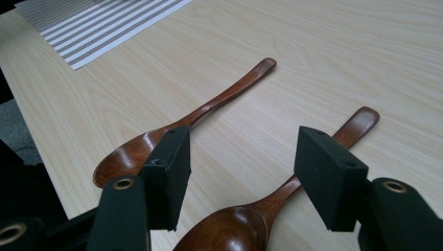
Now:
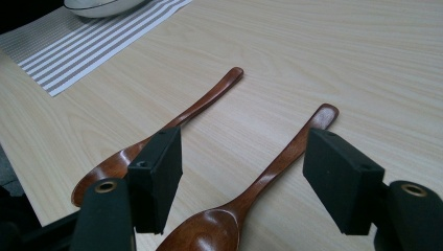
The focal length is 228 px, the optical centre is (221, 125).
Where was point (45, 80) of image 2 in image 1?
[67, 52]
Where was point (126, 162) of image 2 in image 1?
[150, 146]
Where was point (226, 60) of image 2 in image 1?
[257, 49]
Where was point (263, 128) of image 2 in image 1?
[295, 125]
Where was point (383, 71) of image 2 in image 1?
[432, 78]
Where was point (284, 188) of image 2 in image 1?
hidden
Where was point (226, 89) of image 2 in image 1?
[256, 80]
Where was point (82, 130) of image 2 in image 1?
[103, 107]
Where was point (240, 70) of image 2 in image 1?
[273, 62]
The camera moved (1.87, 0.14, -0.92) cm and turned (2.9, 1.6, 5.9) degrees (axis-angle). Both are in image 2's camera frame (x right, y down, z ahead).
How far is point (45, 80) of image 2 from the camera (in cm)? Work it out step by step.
Same point in image 1: (67, 52)
Lens distortion: small
With the camera's turn undone = (67, 52) rotated by (-2.9, -1.6, -5.9) degrees = (53, 80)
Disparity in x = 53 − 45 = 8 px, too small to triangulate
Depth by eye ≈ 31.5 cm
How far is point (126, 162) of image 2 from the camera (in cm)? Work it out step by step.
Same point in image 1: (150, 146)
Lens distortion: small
With the camera's turn undone = (150, 146) rotated by (-2.9, -1.6, -5.9) degrees = (146, 166)
Disparity in x = 146 − 126 = 20 px
Pixels from centre = 146 − 221 = -75 px
Depth = (focal length × move right − pixels from centre × move ahead) ÷ disparity = (228 × 1.87 − (-75) × (-0.92)) ÷ 20 = (426.36 − 69) ÷ 20 = 357.36 ÷ 20 = 17.9 cm
